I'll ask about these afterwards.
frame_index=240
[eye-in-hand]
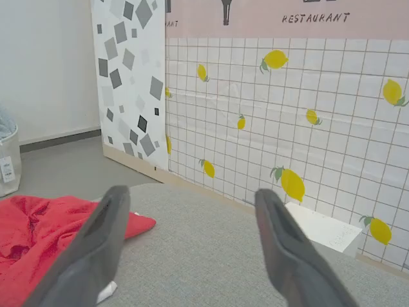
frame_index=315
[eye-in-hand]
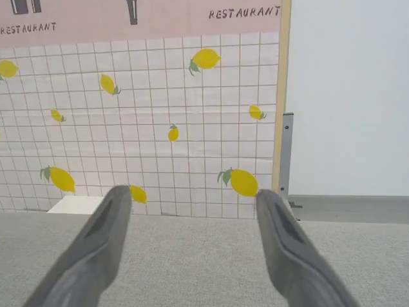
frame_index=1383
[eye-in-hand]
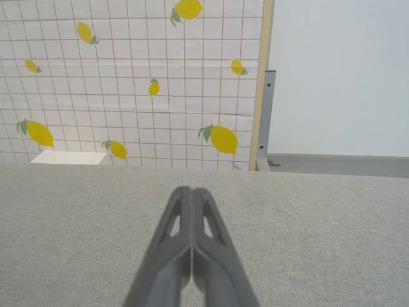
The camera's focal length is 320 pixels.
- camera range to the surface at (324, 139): 1.10 meters
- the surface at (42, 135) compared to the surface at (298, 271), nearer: the surface at (298, 271)
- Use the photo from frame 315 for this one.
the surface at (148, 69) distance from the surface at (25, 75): 0.37 meters
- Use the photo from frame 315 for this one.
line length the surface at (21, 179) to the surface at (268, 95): 0.83 meters
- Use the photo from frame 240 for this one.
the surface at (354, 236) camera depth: 0.82 meters
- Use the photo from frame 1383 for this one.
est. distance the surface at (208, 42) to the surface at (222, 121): 0.22 meters
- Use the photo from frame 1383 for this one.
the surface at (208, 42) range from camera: 0.83 meters
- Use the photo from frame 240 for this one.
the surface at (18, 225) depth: 0.36 meters
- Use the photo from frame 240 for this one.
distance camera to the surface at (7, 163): 1.28 meters
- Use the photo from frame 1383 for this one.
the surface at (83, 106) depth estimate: 0.93 meters
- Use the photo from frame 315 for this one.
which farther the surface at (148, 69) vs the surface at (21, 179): the surface at (21, 179)
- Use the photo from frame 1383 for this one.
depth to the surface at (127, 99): 0.91 meters
